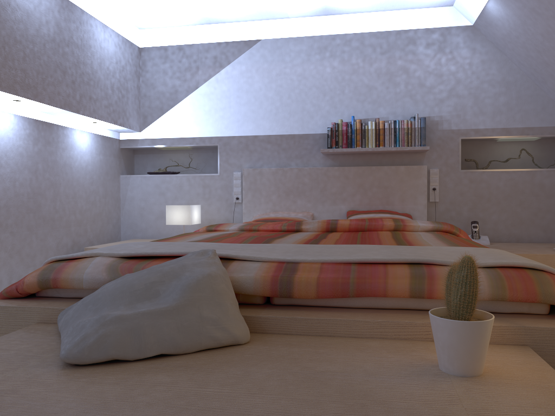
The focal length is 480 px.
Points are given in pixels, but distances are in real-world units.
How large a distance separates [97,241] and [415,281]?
3582 millimetres

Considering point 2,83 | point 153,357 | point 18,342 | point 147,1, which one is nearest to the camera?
point 153,357

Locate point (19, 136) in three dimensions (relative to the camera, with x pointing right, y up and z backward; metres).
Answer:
(-1.82, 0.50, -3.39)

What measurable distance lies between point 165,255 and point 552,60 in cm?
332

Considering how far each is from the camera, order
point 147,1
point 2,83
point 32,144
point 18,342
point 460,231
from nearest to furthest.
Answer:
1. point 18,342
2. point 2,83
3. point 460,231
4. point 32,144
5. point 147,1

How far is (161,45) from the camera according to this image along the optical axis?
4.68 m

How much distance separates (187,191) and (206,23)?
1610mm

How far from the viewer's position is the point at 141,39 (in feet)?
15.5

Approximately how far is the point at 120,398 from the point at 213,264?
58 centimetres

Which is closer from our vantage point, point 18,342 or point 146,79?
point 18,342

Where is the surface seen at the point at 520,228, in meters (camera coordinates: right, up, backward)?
(2.08, -0.18, -4.12)

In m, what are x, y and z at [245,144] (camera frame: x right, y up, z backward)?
(-0.31, 0.60, -4.55)

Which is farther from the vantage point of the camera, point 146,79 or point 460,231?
point 146,79

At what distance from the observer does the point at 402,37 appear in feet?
14.0

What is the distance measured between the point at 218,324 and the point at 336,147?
3096mm

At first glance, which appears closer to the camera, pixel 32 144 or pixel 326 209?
pixel 32 144

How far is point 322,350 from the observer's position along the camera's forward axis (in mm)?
1278

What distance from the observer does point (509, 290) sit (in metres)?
1.40

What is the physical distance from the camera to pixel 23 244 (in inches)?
135

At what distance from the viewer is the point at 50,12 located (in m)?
3.38

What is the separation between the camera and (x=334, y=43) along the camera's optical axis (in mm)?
4380

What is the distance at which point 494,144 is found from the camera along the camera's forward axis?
4.43 m

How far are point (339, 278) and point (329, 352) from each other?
0.95 ft
